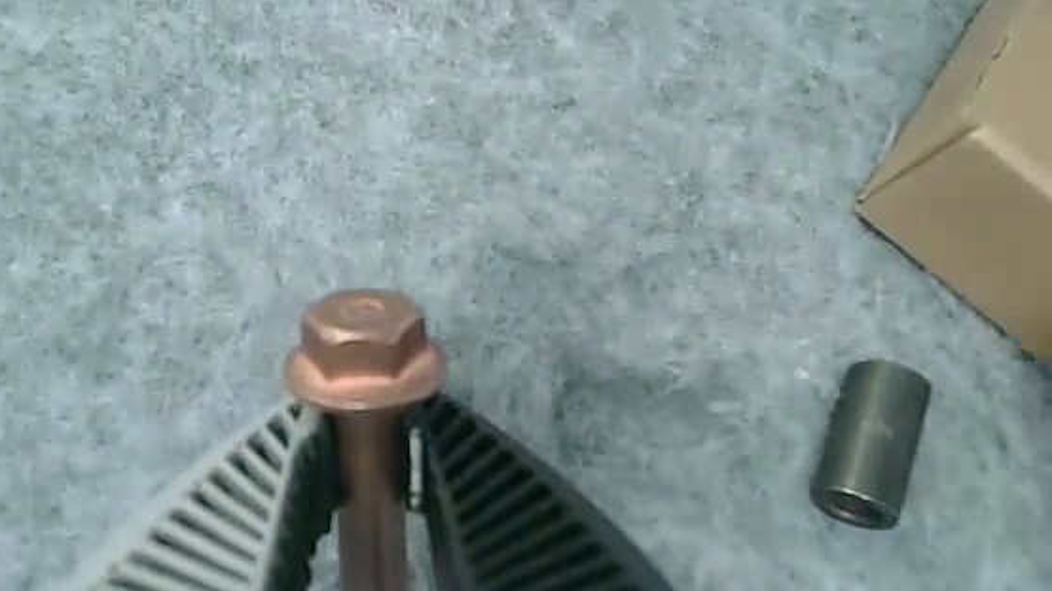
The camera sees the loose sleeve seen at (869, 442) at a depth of 19 centimetres.
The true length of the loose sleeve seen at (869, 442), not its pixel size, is 4 centimetres.
